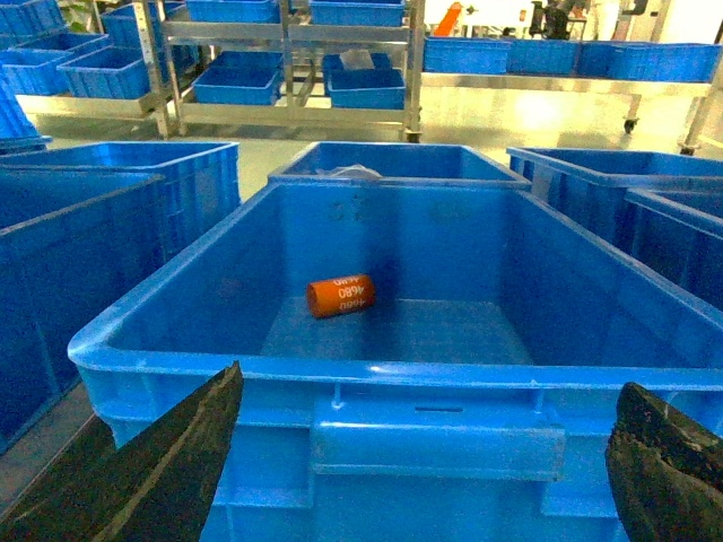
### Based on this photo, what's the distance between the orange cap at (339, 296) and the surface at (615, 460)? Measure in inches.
18.8

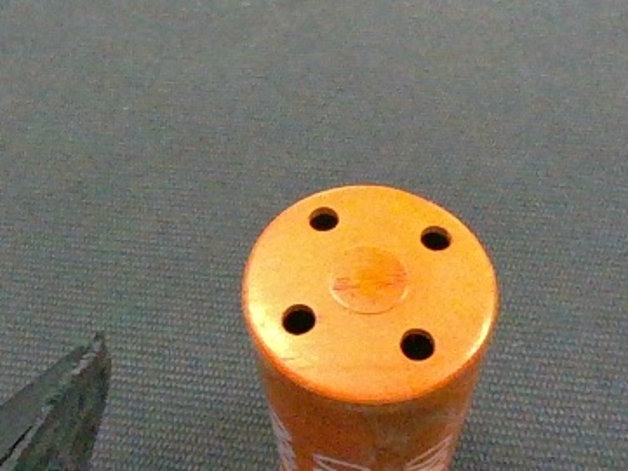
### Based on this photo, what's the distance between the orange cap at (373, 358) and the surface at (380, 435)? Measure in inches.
0.6

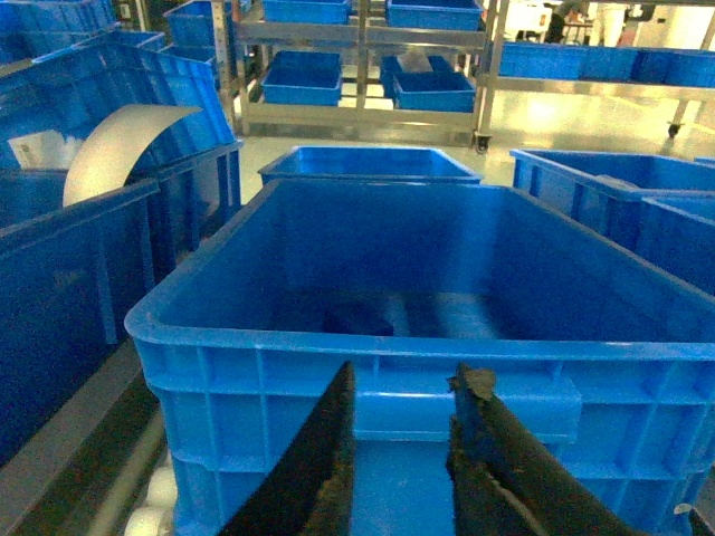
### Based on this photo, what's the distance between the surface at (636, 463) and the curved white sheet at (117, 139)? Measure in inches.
23.0

